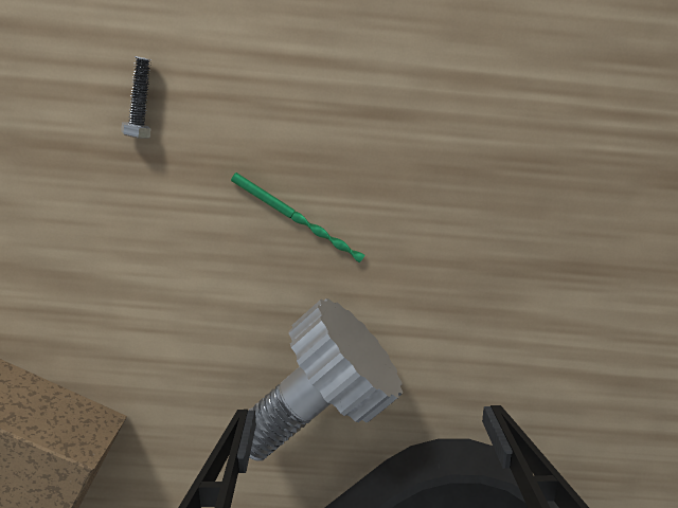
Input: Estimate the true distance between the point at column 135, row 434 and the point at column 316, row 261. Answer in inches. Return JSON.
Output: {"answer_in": 4.8}
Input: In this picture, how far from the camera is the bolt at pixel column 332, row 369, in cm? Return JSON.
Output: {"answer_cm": 17.6}
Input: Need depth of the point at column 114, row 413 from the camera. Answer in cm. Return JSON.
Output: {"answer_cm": 23.1}
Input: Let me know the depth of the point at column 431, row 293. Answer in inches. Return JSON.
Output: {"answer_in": 8.5}
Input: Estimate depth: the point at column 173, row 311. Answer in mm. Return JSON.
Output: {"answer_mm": 218}
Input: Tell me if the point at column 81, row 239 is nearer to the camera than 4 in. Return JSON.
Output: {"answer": false}
